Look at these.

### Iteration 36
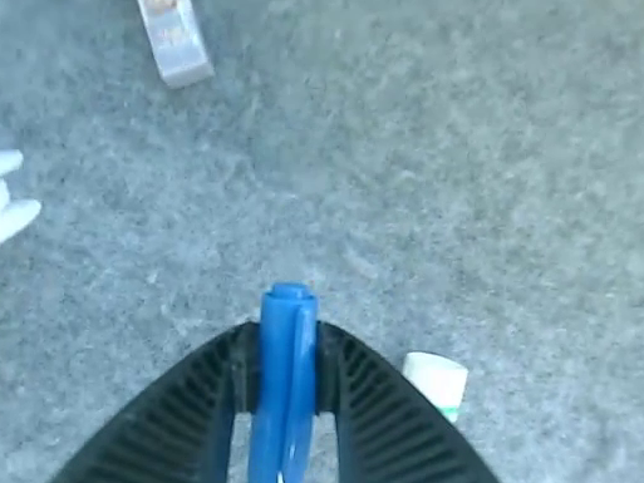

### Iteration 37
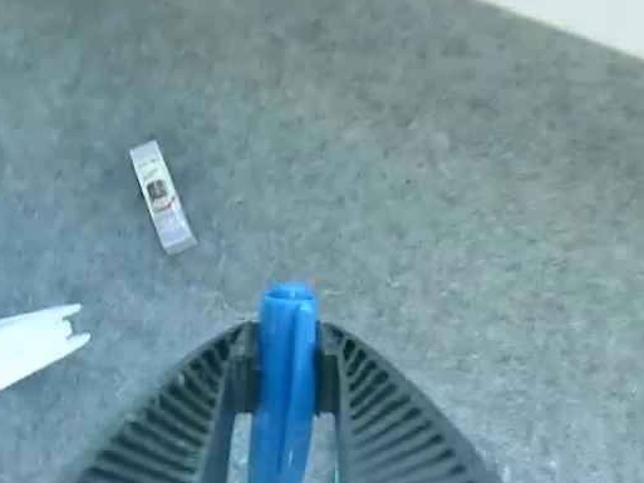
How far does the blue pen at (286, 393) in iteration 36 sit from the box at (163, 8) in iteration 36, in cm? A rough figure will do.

13 cm.

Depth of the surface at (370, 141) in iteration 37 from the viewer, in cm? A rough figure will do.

32 cm.

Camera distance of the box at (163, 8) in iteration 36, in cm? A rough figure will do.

18 cm.

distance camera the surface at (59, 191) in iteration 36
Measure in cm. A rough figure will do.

19 cm.

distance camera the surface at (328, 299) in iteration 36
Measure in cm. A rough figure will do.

19 cm.

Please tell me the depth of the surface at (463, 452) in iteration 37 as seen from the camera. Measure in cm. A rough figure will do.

9 cm.

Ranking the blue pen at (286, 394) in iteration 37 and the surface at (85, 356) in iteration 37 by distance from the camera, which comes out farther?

The surface at (85, 356) in iteration 37.

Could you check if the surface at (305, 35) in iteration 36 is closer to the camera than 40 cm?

Yes.

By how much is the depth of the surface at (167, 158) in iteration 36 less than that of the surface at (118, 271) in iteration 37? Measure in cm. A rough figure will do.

11 cm.

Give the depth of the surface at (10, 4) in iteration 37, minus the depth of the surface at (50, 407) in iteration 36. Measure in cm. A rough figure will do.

16 cm.

